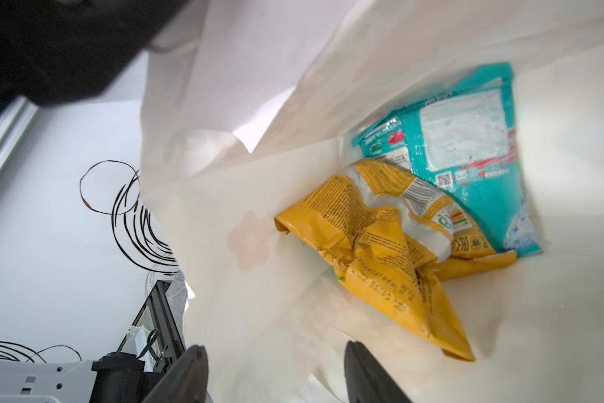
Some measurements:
> is the teal packet at (447, 138) sitting to the right of the fingers? (yes/no)
Yes
> How should the gripper move laterally to back off from the mustard-yellow packet at (397, 237): to the right or to the left?
Left
> On screen, must the mustard-yellow packet at (397, 237) move down or up to reach the teal packet at (447, 138)?
Up
> Assess: does a 30 centimeters forward motion of the gripper take the fingertips past the teal packet at (447, 138)? (yes/no)
Yes
